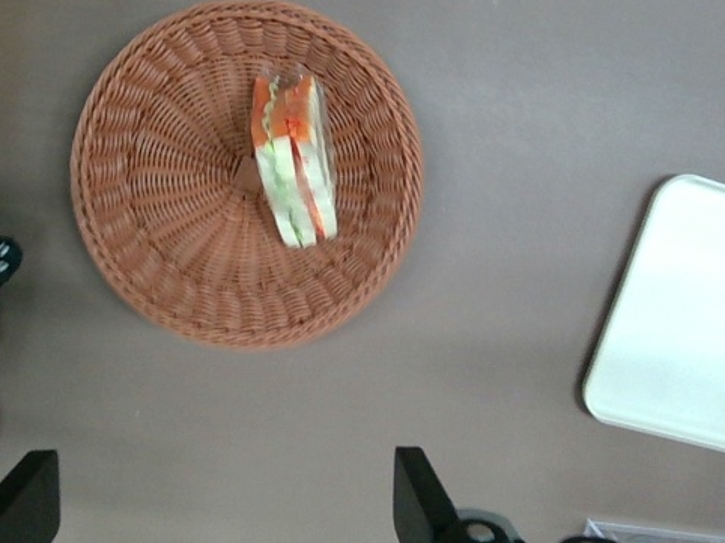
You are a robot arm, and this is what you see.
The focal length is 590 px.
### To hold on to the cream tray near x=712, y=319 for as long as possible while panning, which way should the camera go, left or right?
right

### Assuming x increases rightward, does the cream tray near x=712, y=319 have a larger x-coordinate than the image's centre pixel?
yes

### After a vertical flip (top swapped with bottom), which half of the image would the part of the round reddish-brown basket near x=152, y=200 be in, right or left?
left

